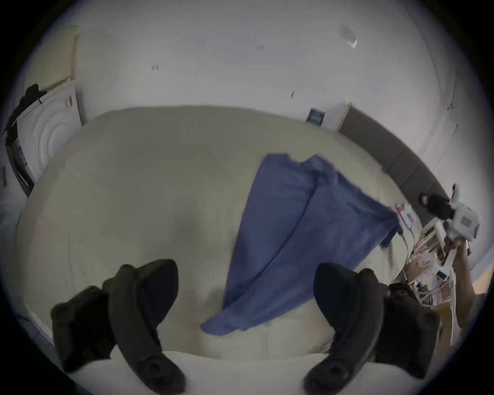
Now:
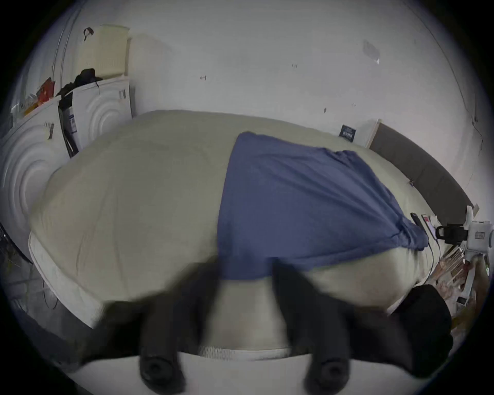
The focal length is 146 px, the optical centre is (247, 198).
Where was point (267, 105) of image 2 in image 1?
[227, 92]
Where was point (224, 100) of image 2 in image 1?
[179, 90]
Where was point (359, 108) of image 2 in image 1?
[329, 91]
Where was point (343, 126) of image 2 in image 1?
[312, 111]
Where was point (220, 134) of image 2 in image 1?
[173, 143]
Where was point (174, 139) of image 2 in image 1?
[120, 162]
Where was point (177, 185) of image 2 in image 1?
[134, 246]
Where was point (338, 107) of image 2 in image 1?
[307, 90]
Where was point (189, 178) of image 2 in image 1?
[144, 232]
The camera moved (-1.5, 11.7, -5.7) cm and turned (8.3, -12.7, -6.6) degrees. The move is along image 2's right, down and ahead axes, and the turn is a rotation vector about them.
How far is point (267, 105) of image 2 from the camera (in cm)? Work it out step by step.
In image 1: (227, 92)
Lens distortion: too large to triangulate
Depth ≈ 94.9 cm
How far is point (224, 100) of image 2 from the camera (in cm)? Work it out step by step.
In image 1: (179, 90)
Lens distortion: too large to triangulate
Depth ≈ 92.2 cm
